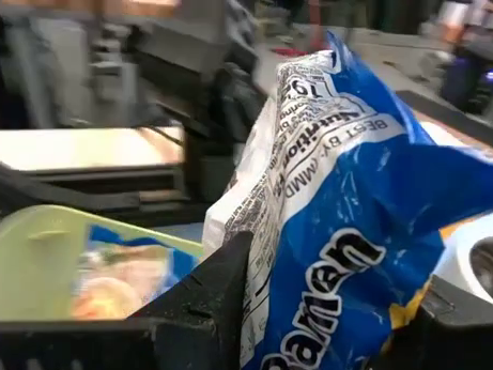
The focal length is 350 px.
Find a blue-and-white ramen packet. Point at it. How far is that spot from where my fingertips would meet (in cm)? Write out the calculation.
Where the fingertips would meet: at (307, 254), depth ≈ 10.9 cm
Blue-and-white ramen packet: at (361, 214), depth ≈ 6.1 cm
Forward = object depth − fingertip depth = 6.1 − 10.9 = -4.8 cm
Right of the fingertips ≈ 0.5 cm
Down from the fingertips ≈ -1.5 cm
Distance = √(forward² + right² + down²) = √((-4.8)² + 0.5² + (-1.5)²) = 5.1 cm
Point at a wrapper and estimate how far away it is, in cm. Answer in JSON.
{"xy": [287, 321], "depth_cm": 6.9}
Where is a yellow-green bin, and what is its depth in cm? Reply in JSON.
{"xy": [30, 251], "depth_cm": 20.5}
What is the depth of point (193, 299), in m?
0.066
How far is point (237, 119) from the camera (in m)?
0.271
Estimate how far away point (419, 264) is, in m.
0.060
